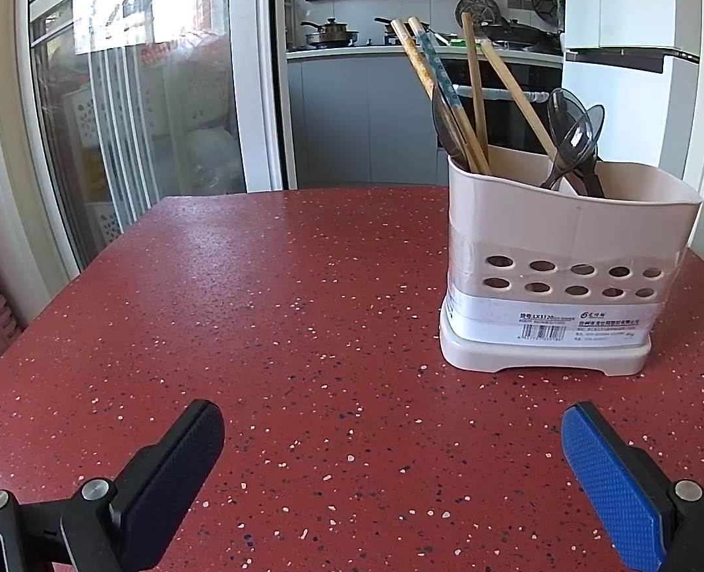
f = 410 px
In this image, the depth of the spot at (631, 213) is roughly 17.6 cm.
In this image, the depth of the spot at (477, 445) is roughly 21.1 cm.
In this image, the depth of the spot at (587, 183) is roughly 22.4 cm.
In this image, the depth of the spot at (703, 401) is roughly 20.0 cm.
